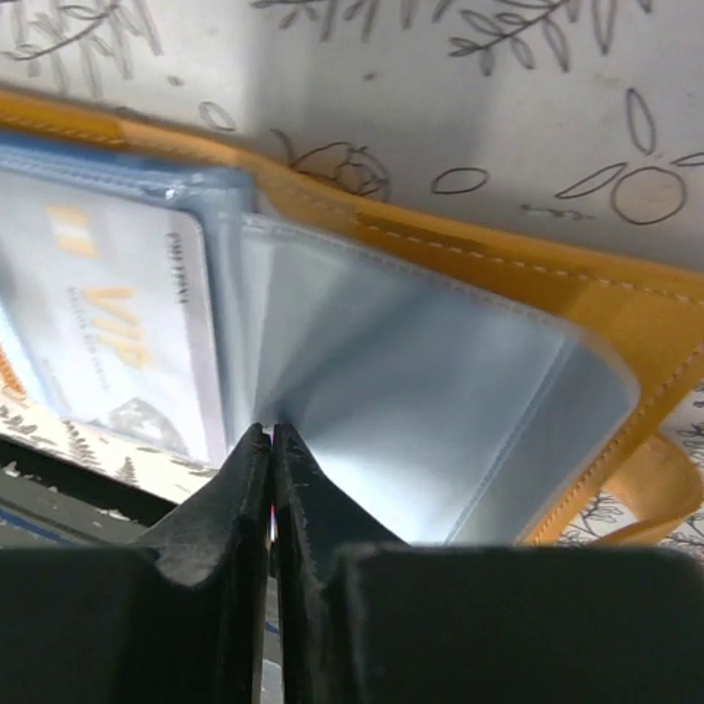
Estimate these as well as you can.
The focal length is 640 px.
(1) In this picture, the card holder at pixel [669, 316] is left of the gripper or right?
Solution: Right
